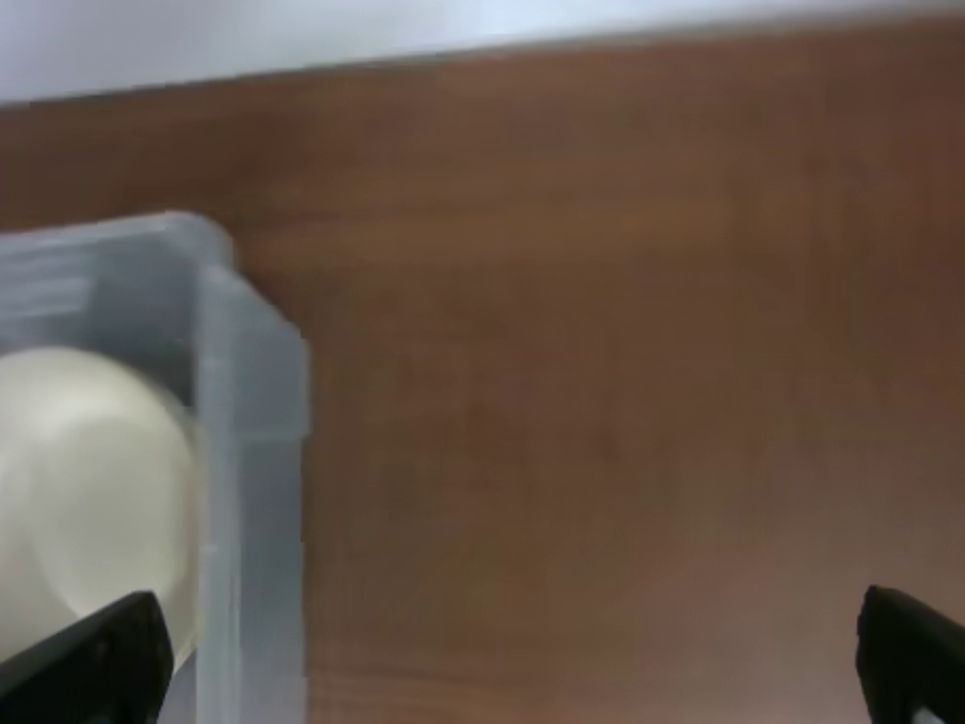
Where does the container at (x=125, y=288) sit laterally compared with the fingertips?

20.0 cm left

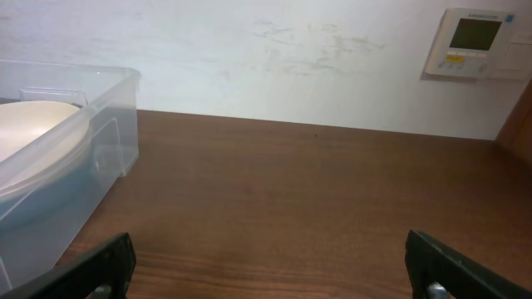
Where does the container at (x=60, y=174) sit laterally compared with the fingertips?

19.5 cm left

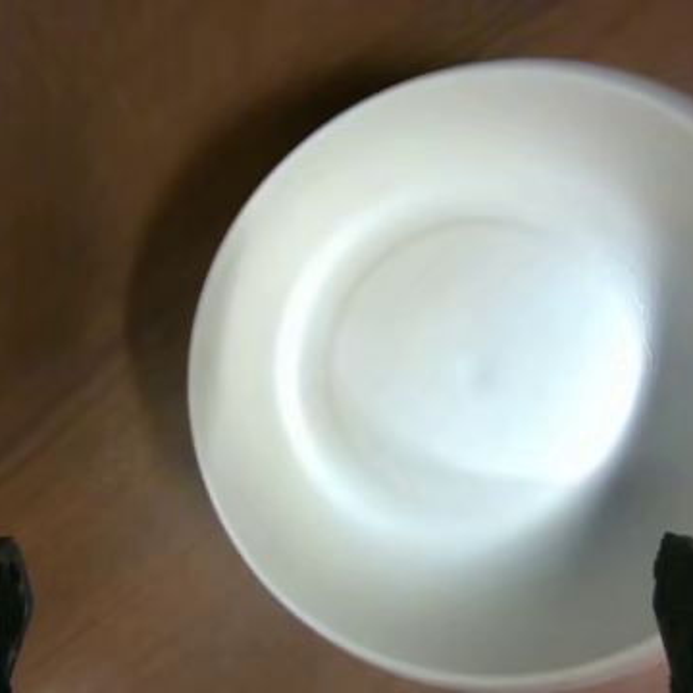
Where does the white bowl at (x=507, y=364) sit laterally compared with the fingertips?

7.1 cm right

